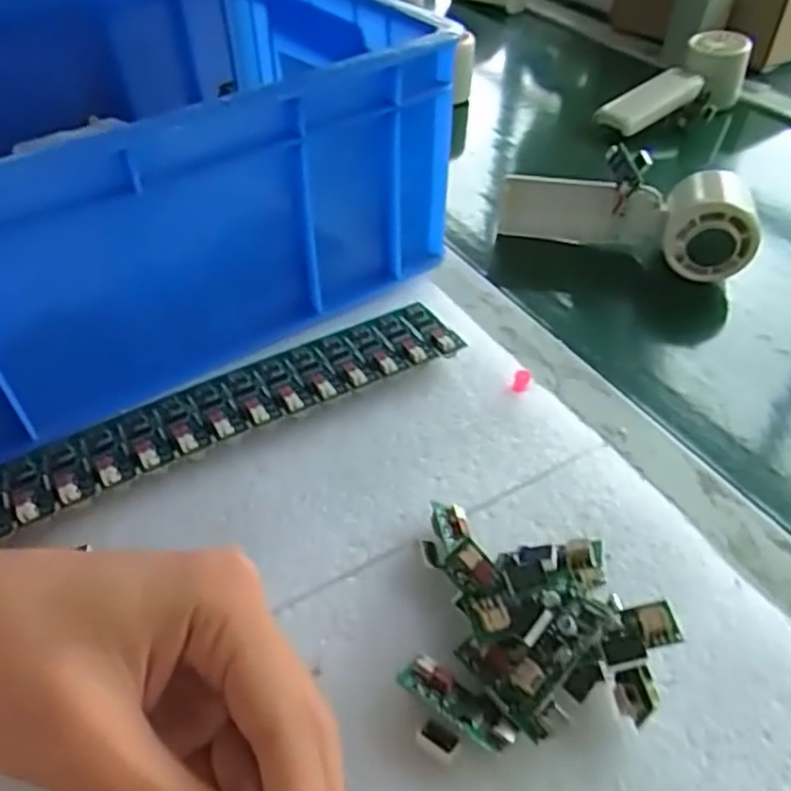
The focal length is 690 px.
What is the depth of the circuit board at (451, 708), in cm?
21.8
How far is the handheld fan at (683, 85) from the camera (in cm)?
62.9
